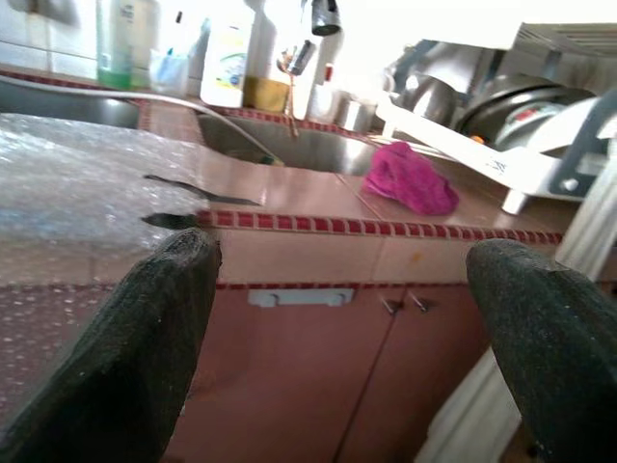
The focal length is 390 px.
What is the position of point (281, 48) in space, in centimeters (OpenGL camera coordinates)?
(-6.1, 38.7, -84.7)

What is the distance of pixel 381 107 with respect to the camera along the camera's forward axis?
87.5cm

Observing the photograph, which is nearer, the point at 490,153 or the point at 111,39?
the point at 490,153

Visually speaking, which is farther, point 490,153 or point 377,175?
point 490,153

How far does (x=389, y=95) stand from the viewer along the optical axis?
0.854 metres

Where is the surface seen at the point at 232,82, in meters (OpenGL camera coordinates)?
(-0.155, 0.288, -0.779)

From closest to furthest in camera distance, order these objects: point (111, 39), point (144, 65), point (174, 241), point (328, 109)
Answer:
1. point (174, 241)
2. point (111, 39)
3. point (144, 65)
4. point (328, 109)

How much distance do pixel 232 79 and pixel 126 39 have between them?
0.655 ft

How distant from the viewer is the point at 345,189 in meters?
0.512

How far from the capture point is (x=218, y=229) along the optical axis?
357 mm

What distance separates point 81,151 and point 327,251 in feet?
0.839

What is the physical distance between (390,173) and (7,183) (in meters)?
0.405

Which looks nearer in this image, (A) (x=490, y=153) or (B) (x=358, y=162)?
(A) (x=490, y=153)

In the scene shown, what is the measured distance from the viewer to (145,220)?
1.035ft

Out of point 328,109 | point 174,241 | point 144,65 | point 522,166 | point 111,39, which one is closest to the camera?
point 174,241

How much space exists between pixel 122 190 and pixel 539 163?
513mm

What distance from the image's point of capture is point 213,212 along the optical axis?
1.199 ft

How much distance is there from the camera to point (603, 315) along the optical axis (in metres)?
0.063

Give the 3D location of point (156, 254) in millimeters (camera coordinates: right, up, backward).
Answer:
(-32, -6, -80)

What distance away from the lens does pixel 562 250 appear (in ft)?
1.767

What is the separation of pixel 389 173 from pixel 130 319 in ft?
1.572

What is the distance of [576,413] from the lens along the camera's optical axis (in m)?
0.062

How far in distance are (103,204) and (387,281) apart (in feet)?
1.044
